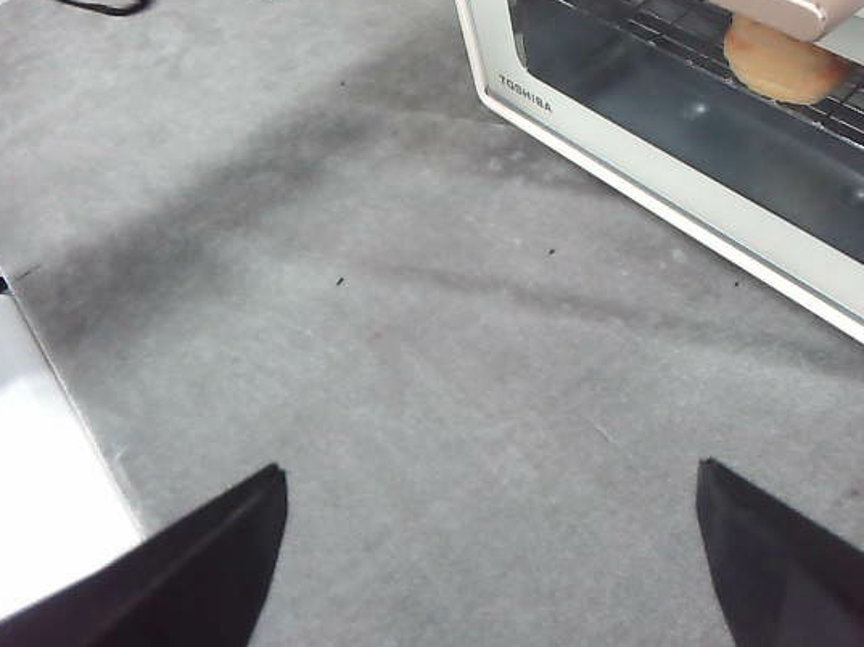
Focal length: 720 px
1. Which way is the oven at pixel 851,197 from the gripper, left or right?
Right.
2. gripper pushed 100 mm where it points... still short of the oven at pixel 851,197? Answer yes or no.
Yes
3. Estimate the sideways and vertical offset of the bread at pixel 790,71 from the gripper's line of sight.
116 mm right and 57 mm up in the gripper's frame.
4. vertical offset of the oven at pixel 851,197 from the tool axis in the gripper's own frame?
Approximately 5 mm up.
